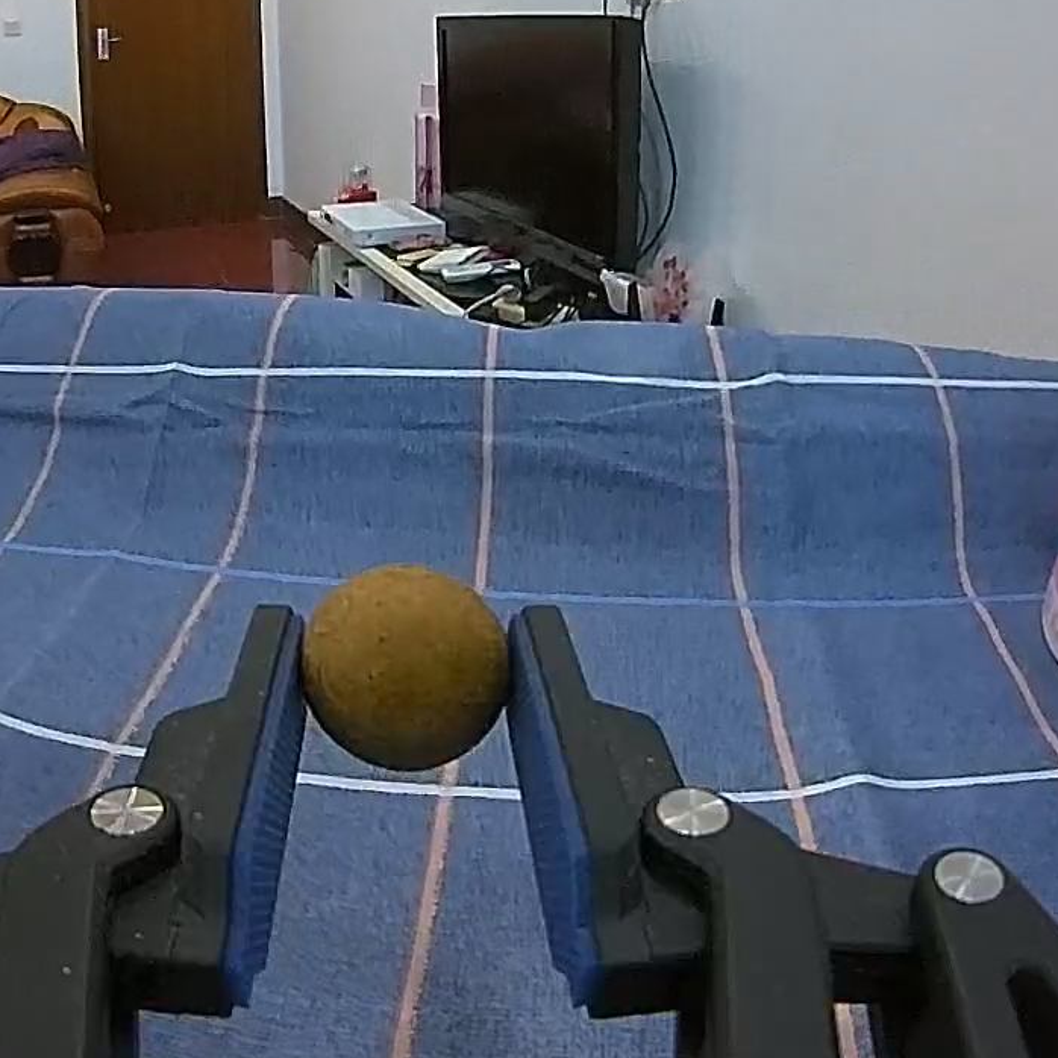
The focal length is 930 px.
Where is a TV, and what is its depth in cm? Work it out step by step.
Pixel: (534, 90)
Endpoints: (540, 15), (540, 258)
Apparent size = 258 - 15 = 243 px
Actual size ≈ 47.0 cm
Depth = focal length × actual size / apparent size = 930 × 47.0 / 243 = 179.9 cm
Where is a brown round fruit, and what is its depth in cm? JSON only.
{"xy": [406, 672], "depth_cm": 10.4}
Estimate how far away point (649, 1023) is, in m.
0.149
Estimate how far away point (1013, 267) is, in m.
0.952
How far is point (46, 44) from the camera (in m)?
3.847
